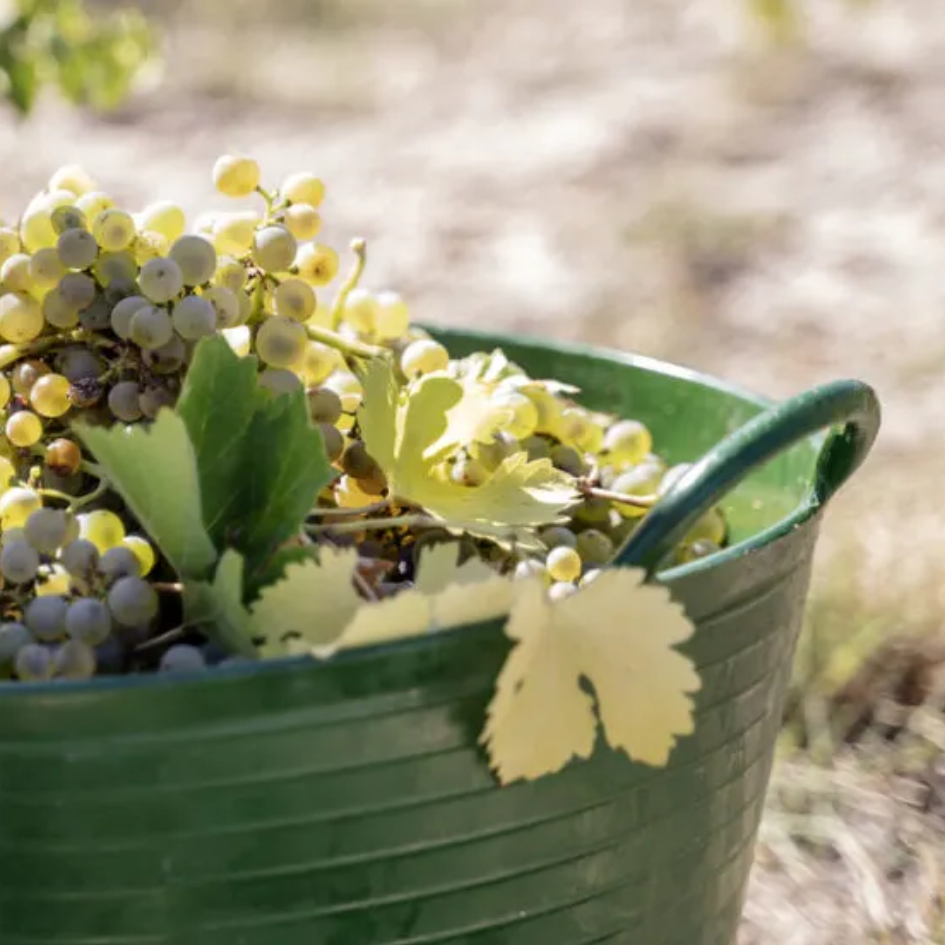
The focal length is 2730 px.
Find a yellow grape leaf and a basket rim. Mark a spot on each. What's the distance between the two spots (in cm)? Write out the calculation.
Yellow grape leaf: pixel (418, 454), depth ≈ 98.3 cm
Basket rim: pixel (103, 682), depth ≈ 85.4 cm
Offset in the image plane ≈ 13.2 cm
Depth offset = 98.3 - 85.4 = 12.9 cm
Distance = √(offset in the image plane² + depth offset²) = √(13.2² + 12.9²) = 18.5 cm
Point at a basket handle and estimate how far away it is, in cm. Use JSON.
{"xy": [759, 451], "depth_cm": 91.0}
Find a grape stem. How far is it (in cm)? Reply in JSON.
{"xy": [375, 524], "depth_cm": 97.0}
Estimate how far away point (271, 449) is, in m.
0.939
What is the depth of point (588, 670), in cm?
89.6
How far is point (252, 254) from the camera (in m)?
1.041
